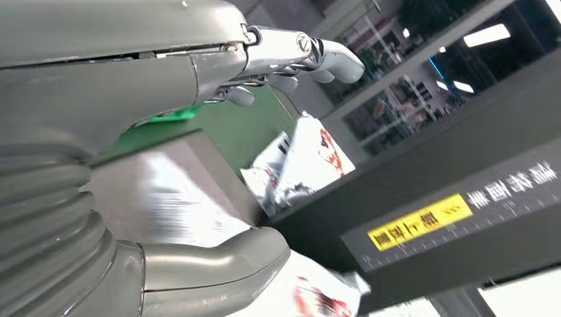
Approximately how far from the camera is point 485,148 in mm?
228

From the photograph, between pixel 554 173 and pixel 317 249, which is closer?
pixel 554 173

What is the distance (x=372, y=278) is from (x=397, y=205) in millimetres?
90

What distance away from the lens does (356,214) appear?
0.934 ft

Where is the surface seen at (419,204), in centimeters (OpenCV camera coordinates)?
(12.6, 4.0, 26.0)

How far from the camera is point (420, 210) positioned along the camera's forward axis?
0.261 meters

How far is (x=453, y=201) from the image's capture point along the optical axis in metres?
0.249

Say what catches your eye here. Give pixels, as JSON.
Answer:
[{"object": "blurred parcel", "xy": [178, 211]}]

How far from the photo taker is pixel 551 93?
0.669ft

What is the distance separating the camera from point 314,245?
0.314m

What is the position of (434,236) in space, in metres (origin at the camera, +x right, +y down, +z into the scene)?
(0.143, 0.070, 0.264)

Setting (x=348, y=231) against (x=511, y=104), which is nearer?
(x=511, y=104)

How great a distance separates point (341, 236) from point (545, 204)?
0.171 metres

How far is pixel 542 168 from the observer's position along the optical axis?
8.63 inches

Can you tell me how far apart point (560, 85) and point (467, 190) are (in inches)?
3.83

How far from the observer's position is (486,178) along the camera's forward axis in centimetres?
23.4

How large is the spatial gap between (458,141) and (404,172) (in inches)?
1.94
